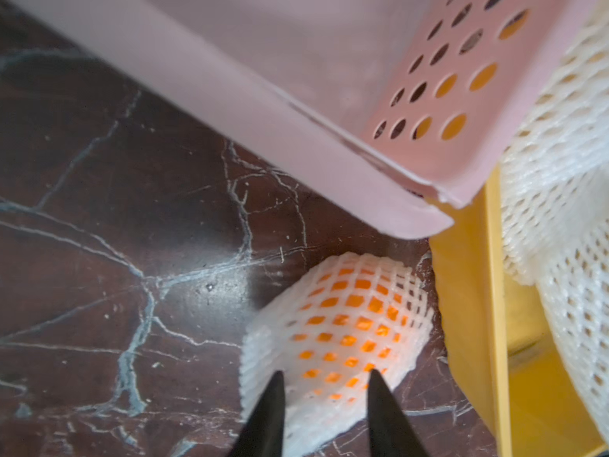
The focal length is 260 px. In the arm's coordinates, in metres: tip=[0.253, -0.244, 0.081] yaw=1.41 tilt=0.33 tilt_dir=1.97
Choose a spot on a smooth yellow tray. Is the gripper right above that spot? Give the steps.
Smooth yellow tray: at (504, 361)
Where the gripper would land: (322, 371)
Offset right in the picture ≈ 0.082 m
Offset up in the picture ≈ -0.009 m, after correcting for the viewing angle (in raw pixels, the point is above the landing spot)
Picture right, in the arm's axes = (cos(yaw), sin(yaw)) = (cos(1.41), sin(1.41)) = (0.160, 0.987)
Picture up, in the arm's axes = (-sin(yaw), cos(yaw)) = (-0.987, 0.160)
Move = offset right * picture right + offset up * picture up = 0.082 * (0.160, 0.987) + (-0.009) * (-0.987, 0.160) = (0.022, 0.079) m
Goal = tip + move = (0.253, -0.244) + (0.022, 0.079) = (0.275, -0.165) m
Distance to move = sqrt(0.022^2 + 0.079^2) = 0.082 m
Lined up (within 0.02 m)? 0.082 >= 0.02, so no
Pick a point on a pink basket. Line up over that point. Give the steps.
Pink basket: at (260, 64)
Where the gripper would land: (322, 371)
Offset right in the picture ≈ -0.012 m
Offset up in the picture ≈ 0.111 m
Picture right, in the arm's axes = (cos(yaw), sin(yaw)) = (cos(1.41), sin(1.41)) = (0.160, 0.987)
Picture up, in the arm's axes = (-sin(yaw), cos(yaw)) = (-0.987, 0.160)
Move = offset right * picture right + offset up * picture up = -0.012 * (0.160, 0.987) + 0.111 * (-0.987, 0.160) = (-0.111, 0.006) m
Goal = tip + move = (0.253, -0.244) + (-0.111, 0.006) = (0.142, -0.238) m
Distance to move = sqrt((-0.111)^2 + 0.006^2) = 0.111 m
Lined up before the move (within 0.02 m)? 0.111 >= 0.02, so no
